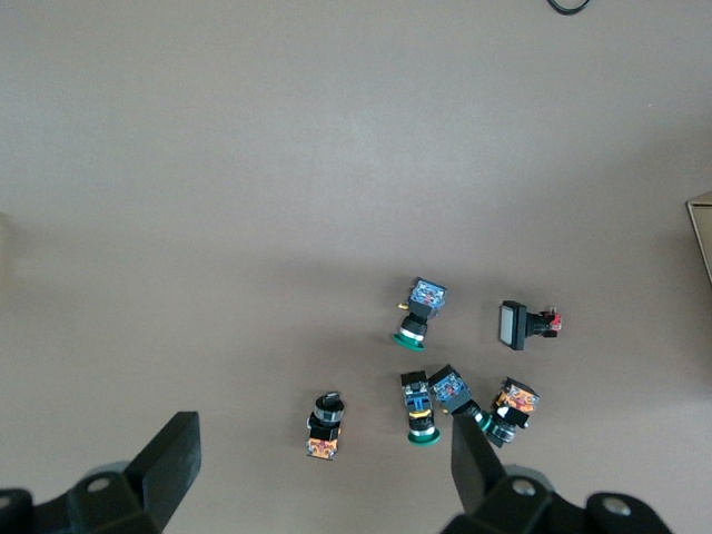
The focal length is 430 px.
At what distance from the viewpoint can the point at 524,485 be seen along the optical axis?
0.339 ft

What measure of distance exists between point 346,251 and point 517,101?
0.253m

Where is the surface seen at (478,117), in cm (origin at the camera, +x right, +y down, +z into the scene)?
(13.3, -16.8, 47.5)

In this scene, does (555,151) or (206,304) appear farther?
(206,304)

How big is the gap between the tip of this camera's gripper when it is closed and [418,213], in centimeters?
36.0

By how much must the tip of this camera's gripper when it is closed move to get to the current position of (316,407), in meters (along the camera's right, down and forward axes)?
(-0.039, 0.105, 0.345)

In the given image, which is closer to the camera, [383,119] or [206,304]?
[383,119]

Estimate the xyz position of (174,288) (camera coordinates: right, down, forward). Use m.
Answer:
(-0.223, 0.024, 0.518)

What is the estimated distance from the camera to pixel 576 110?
47.0 centimetres

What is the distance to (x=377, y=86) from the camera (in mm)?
475

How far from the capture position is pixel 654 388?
510 mm

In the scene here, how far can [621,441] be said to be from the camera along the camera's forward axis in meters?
0.521

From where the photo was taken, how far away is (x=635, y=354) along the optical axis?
50.5 centimetres

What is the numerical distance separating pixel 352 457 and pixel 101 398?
1.073 feet

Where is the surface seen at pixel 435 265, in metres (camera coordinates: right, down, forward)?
(0.089, -0.004, 0.501)

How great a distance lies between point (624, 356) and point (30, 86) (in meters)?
0.761

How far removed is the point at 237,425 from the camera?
54.0 cm

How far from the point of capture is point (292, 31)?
47.1 cm

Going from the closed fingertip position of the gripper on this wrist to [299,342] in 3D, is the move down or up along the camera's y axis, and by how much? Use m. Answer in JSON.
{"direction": "down", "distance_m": 0.029}

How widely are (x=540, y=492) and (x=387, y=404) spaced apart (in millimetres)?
440

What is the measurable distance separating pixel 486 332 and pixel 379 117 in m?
0.277

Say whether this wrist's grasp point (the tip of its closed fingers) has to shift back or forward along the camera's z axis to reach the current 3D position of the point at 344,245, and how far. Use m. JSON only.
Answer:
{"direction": "forward", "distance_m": 0.338}

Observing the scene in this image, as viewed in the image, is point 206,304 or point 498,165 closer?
point 498,165

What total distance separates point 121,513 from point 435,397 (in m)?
0.448

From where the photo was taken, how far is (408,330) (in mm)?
486
